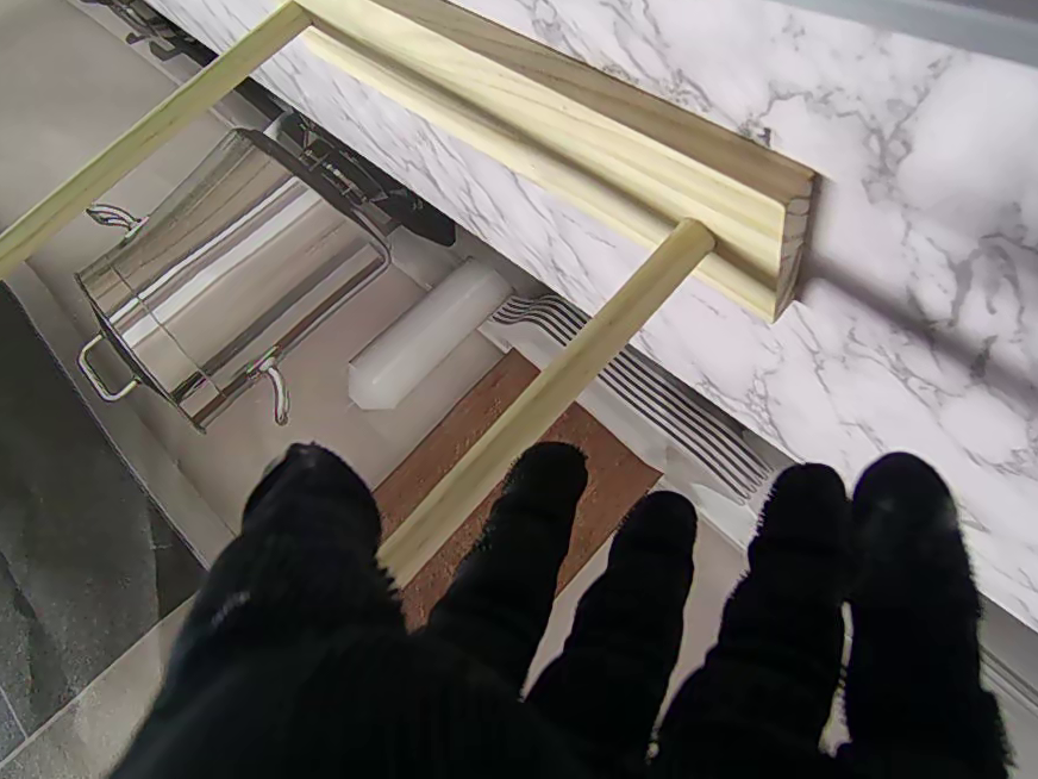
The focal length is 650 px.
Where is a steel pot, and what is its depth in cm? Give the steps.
Pixel: (252, 253)
Opposite edges: (143, 383), (292, 154)
Size in the image = sqrt((292 - 143)^2 + (383 - 154)^2) = 273 px
Physical size ≈ 27.6 cm
Depth = focal length * physical size / size in the image = 650 * 27.6 / 273 = 65.7 cm
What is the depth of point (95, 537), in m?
0.525
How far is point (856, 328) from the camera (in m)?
0.246
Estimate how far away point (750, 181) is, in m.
0.198
